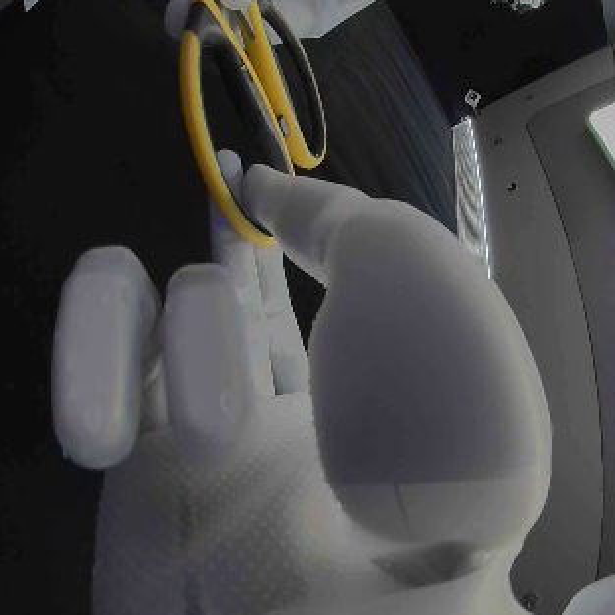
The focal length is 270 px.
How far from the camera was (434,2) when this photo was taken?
5.071ft

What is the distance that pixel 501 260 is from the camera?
138.6 centimetres

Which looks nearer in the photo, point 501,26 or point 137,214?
point 137,214

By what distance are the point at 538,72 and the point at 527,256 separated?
180.4cm

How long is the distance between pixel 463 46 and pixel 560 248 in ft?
5.946

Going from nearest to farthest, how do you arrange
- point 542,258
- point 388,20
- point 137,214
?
point 137,214
point 542,258
point 388,20

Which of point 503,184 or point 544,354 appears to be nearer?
point 544,354

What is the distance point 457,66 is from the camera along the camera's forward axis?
6.149 ft

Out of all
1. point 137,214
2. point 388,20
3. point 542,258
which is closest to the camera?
point 137,214

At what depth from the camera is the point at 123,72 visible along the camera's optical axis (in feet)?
1.272

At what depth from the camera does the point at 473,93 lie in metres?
1.996

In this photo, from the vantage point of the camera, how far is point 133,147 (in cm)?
41.3

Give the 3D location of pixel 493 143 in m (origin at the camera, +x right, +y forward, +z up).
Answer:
(1.636, 1.795, 1.113)

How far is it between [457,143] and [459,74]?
58.7 centimetres

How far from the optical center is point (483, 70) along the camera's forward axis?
1.794 m

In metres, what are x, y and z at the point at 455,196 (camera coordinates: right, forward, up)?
(1.200, 1.866, 0.693)

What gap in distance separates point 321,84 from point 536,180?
1.653m

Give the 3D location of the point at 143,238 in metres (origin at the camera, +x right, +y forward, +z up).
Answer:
(-0.300, 0.428, 0.092)

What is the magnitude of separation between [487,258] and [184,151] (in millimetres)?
1707

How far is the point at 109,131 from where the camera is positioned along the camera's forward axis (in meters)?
0.379

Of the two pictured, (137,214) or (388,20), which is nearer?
(137,214)

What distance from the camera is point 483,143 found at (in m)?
1.881

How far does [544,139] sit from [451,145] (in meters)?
0.904
